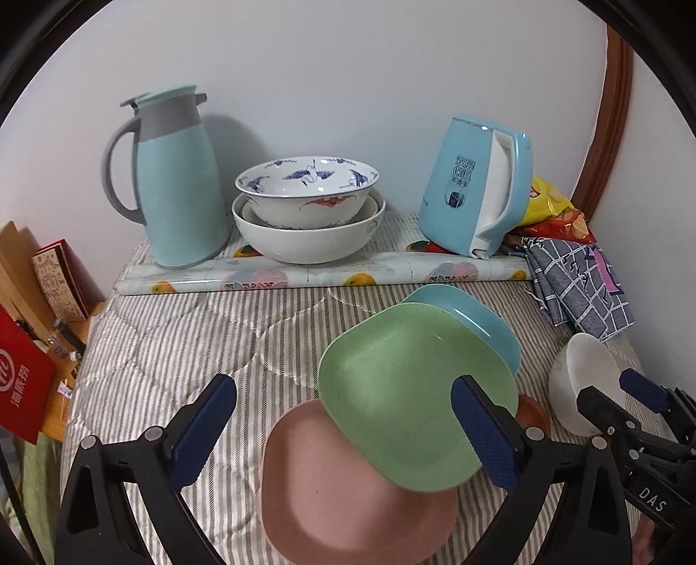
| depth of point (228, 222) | 365 mm |
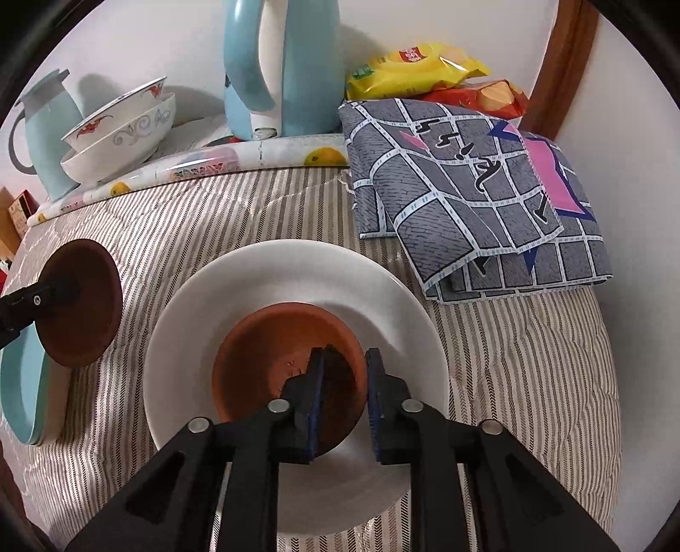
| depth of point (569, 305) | 179 mm |
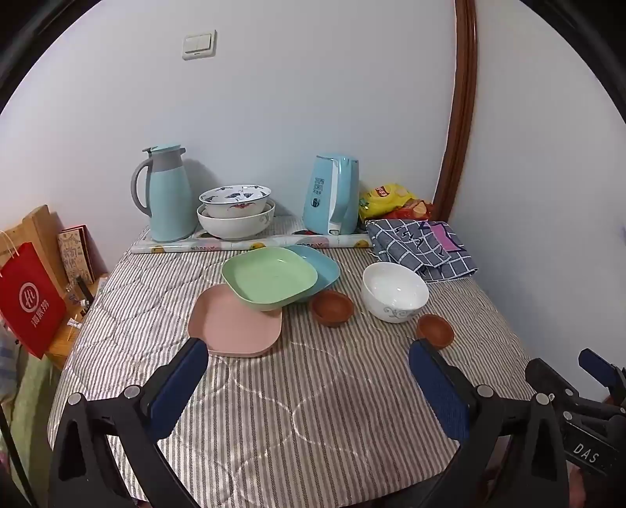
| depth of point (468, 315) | 416 mm |
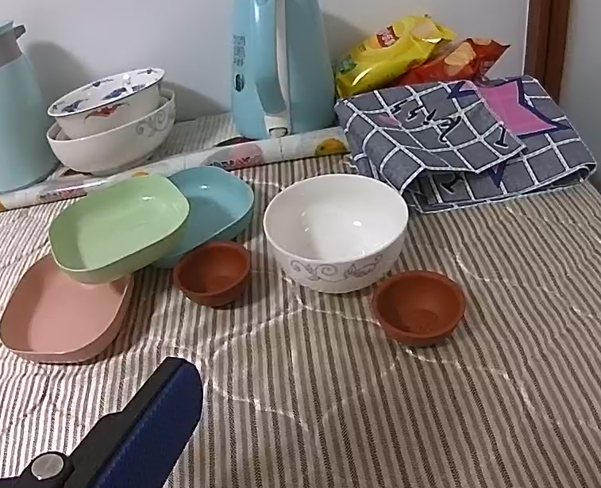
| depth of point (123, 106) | 576 mm |
